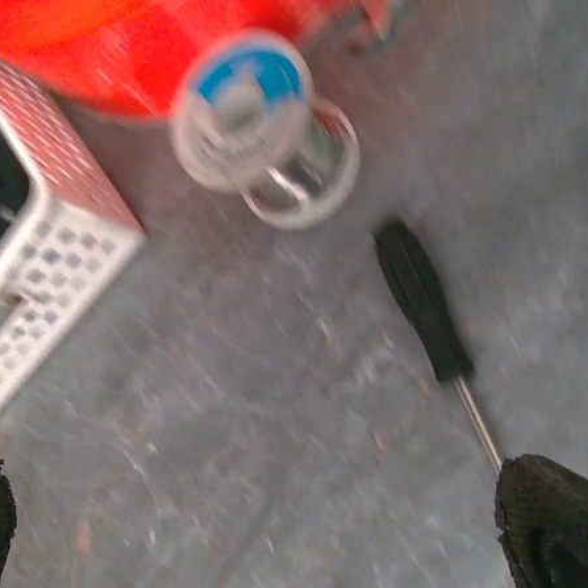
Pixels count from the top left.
what length is the solder spool
Answer:
Roughly 3.6 inches.
Tell me the width of the solder spool in the real world.
Answer:
Looks like 2.2 inches.
Give me the range from the camera to the white basket.
Answer:
The depth is 10.2 inches.
